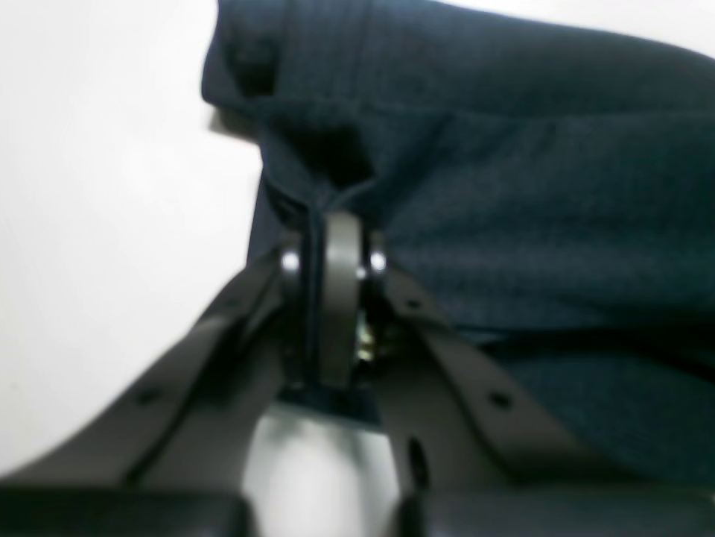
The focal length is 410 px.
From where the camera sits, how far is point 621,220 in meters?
0.124

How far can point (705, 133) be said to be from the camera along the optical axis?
0.120 m

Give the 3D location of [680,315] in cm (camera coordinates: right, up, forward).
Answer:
(9.1, -1.3, 12.1)

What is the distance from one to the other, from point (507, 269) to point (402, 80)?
0.067 meters

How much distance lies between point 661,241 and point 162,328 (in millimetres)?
154

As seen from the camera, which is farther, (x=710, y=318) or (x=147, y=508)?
(x=710, y=318)

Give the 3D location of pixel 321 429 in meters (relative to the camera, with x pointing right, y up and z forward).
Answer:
(-0.012, -0.050, 0.126)

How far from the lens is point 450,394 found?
6.5cm

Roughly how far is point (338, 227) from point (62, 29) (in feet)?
0.432

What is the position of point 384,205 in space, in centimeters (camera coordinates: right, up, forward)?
(0.8, 2.0, 12.7)

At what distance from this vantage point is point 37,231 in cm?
13.1

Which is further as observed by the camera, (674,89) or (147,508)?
(674,89)

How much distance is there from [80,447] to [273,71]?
11.6cm

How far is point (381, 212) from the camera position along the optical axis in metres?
0.127

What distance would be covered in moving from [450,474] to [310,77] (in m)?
0.115

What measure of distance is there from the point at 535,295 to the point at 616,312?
0.075 feet

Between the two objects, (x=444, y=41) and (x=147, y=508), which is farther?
(x=444, y=41)

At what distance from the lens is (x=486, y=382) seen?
2.63 inches

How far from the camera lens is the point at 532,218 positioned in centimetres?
12.6

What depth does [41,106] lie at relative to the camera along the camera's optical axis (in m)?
0.135

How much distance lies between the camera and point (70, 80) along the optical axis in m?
0.135
